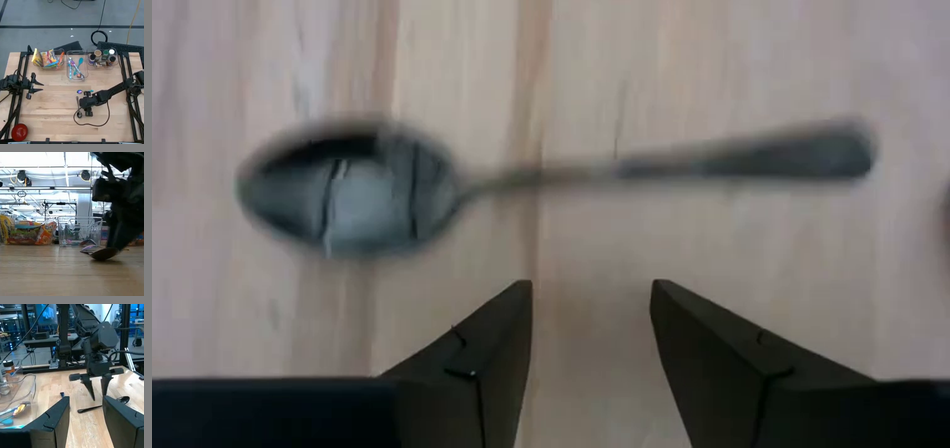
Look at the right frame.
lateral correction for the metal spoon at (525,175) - left
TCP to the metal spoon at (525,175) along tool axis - 17 mm
